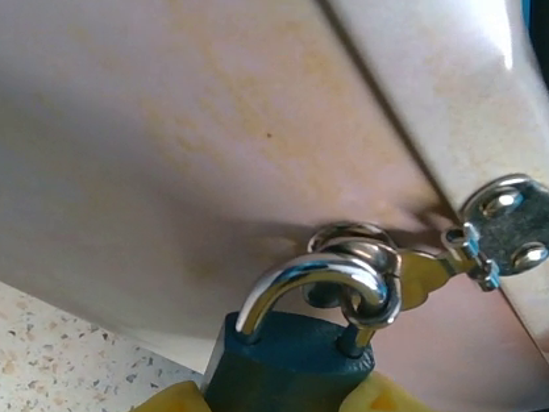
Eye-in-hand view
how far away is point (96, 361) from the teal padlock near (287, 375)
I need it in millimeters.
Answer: Just about 127 millimeters.
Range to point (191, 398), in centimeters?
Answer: Depth: 8.1 centimeters.
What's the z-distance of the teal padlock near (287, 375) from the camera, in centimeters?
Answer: 7.6 centimeters, roughly.
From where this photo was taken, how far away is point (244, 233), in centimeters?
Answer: Approximately 7.9 centimeters.
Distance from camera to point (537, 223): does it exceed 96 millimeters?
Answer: No.
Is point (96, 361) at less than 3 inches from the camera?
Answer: No.
